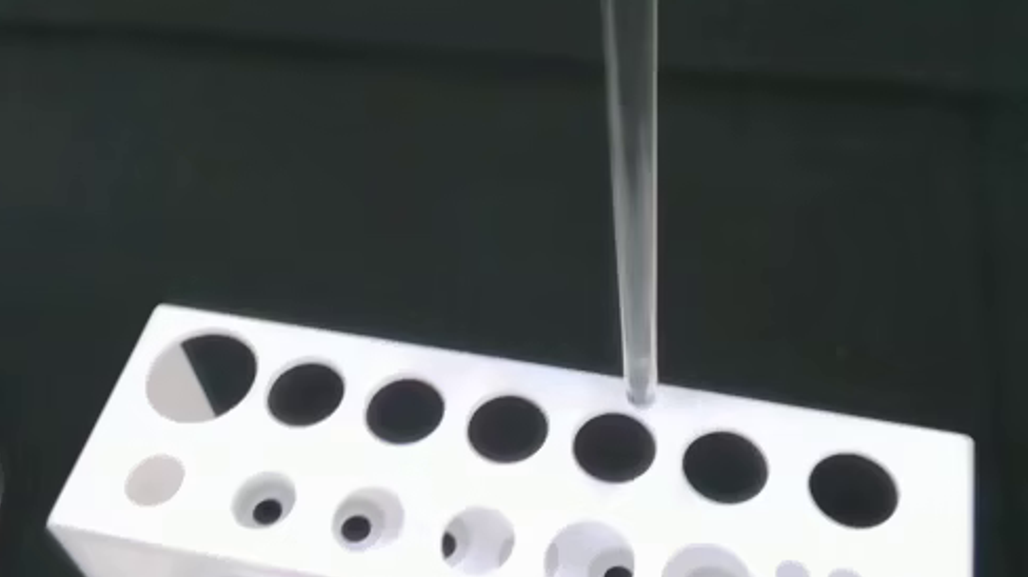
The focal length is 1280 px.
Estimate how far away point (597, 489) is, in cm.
32.9
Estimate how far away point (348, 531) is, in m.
0.42
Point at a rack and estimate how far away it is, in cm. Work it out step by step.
Location: (521, 519)
Edge pixels: (62, 491), (972, 491)
Apparent size = 972 − 62 = 910 px
Real size ≈ 23.4 cm
Depth = focal length × real size / apparent size = 1280 × 23.4 / 910 = 32.9 cm
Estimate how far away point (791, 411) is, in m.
0.34
